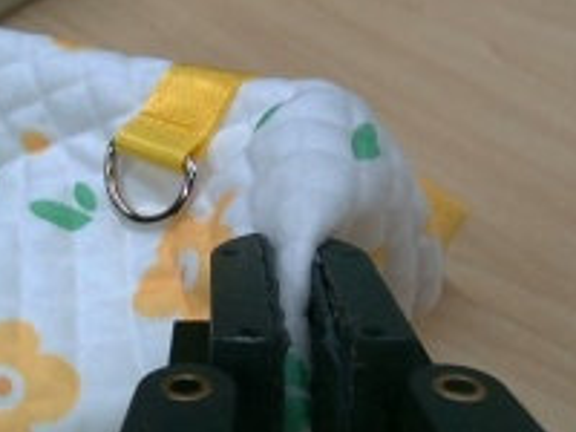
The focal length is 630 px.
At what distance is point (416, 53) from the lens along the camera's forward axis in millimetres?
275

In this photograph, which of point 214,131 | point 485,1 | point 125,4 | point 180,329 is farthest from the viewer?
point 125,4

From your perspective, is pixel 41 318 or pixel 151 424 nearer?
pixel 151 424

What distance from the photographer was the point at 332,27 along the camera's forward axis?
0.292 metres

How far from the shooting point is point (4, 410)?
0.090 metres

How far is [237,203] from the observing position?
0.111 metres

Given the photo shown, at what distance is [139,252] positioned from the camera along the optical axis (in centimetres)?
11.3

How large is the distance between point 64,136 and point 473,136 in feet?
0.520

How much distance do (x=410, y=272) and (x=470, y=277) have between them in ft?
0.201

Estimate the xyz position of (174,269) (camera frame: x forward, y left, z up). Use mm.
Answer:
(108, 20, -9)

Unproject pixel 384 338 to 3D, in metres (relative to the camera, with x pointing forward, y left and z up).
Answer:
(0.074, -0.011, -0.014)

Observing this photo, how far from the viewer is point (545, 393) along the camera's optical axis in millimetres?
178

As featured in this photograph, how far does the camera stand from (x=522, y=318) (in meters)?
0.193

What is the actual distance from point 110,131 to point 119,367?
5.9cm

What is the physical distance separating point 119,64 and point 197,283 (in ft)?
0.202

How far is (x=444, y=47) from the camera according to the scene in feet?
0.907

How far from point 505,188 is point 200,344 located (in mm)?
169

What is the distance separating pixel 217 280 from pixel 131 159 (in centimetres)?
4.7

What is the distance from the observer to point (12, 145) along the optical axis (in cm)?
13.9

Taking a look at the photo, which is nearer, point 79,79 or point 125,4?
point 79,79

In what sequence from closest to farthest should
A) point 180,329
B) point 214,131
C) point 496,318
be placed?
point 180,329 → point 214,131 → point 496,318

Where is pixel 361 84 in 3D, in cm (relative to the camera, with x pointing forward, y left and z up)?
(26.6, -2.9, 5.4)

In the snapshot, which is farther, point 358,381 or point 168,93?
point 168,93
